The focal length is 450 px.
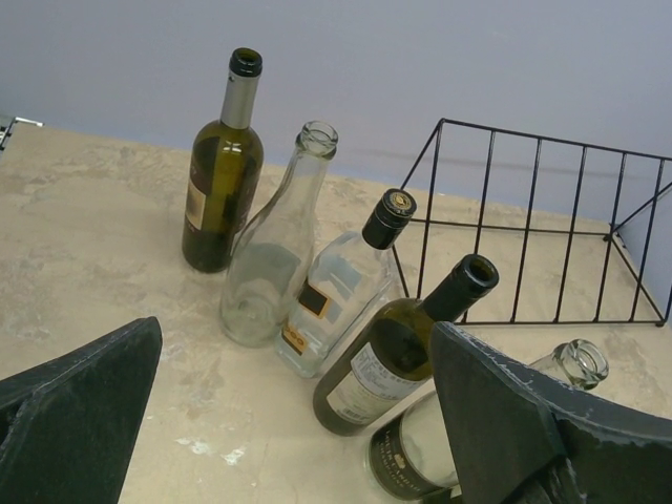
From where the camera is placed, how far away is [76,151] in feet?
2.074

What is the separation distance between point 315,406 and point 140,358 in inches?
16.52

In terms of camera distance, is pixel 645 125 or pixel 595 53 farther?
pixel 645 125

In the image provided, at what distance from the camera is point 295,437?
49.9 cm

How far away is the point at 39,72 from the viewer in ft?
1.946

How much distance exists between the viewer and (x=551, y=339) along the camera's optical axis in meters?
0.720

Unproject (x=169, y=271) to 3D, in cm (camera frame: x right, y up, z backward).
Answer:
(-21.3, -2.5, -56.8)

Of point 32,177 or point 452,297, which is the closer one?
point 452,297

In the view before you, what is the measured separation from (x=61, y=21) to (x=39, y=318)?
369 millimetres

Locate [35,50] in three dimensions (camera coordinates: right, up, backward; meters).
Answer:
(-0.394, 0.263, -0.570)

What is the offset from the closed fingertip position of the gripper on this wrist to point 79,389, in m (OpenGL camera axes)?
(-0.040, -0.004, 0.056)

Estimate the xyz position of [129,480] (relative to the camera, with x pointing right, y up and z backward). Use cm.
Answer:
(-19.9, -21.9, -42.2)

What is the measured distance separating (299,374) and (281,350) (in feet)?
0.118

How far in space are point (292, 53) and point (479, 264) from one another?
1.417 ft

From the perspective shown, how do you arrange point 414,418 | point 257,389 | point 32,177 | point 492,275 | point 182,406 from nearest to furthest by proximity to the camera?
point 492,275 → point 414,418 → point 182,406 → point 257,389 → point 32,177

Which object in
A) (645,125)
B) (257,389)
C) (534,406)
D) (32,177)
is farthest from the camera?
(645,125)

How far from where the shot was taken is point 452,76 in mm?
674

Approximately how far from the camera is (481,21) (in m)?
0.613

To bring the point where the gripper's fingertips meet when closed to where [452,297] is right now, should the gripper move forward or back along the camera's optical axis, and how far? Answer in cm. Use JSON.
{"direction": "forward", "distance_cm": 19.0}

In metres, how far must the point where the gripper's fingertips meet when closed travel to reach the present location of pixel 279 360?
0.417

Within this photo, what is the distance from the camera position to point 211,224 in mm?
511

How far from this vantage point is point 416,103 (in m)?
0.706

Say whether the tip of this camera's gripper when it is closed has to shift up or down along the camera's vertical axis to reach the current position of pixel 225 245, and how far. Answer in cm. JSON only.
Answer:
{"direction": "up", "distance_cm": 3.3}

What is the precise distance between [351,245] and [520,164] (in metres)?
0.548

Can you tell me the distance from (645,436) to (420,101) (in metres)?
0.696

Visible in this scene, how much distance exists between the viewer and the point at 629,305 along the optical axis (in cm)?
83.6

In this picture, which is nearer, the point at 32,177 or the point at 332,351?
the point at 332,351
